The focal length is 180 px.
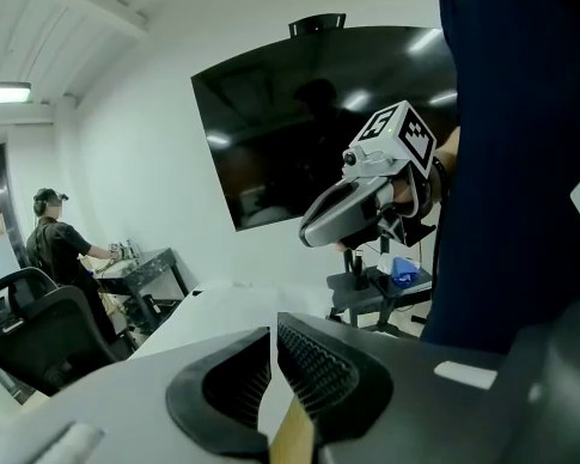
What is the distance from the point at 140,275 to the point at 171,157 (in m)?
0.892

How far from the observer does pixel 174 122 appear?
40.42 inches

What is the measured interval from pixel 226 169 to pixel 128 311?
6.048 ft

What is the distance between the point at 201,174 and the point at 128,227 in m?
1.024

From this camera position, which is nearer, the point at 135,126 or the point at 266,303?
the point at 266,303

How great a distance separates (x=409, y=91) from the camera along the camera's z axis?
20.53 inches

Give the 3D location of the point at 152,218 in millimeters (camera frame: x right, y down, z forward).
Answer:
(-1161, -114, 1282)

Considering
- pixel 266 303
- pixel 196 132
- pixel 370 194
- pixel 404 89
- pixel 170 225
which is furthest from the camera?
pixel 170 225

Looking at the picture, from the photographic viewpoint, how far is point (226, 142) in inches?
24.83

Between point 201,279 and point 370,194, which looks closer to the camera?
point 370,194

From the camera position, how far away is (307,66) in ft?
1.729

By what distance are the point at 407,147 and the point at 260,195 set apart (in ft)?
1.920

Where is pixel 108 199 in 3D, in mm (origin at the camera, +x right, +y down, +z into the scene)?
(-1804, -326, 1282)

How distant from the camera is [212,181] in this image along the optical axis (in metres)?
1.136

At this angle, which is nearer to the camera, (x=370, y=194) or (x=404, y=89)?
(x=370, y=194)

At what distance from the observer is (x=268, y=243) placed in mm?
1233

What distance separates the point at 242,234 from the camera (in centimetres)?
123.4

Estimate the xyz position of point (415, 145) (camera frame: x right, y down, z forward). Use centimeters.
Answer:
(13.4, -9.0, 16.2)

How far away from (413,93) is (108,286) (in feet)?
7.011

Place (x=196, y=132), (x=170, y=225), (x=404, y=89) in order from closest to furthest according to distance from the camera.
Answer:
(x=404, y=89) → (x=196, y=132) → (x=170, y=225)

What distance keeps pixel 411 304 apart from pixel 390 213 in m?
1.478

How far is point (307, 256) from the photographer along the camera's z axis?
1231 millimetres

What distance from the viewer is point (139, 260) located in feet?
3.913
